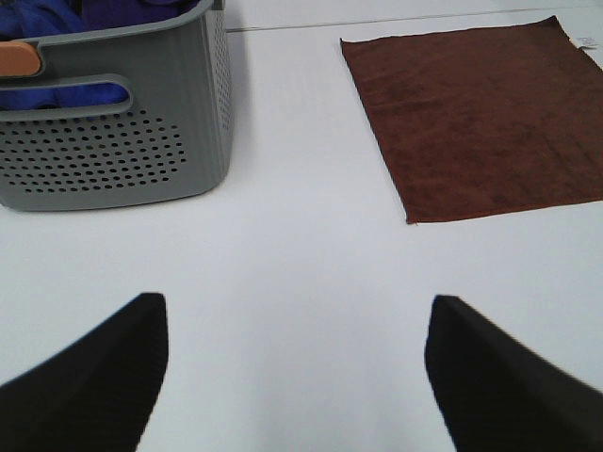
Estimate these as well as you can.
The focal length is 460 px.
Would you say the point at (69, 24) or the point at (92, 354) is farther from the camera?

The point at (69, 24)

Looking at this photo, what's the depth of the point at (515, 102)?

~57.4 centimeters

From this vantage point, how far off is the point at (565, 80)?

~60.2 centimeters

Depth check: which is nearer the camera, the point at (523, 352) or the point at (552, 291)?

The point at (523, 352)

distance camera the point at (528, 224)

~45.7 centimeters

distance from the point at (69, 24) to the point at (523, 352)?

~51.0 centimeters

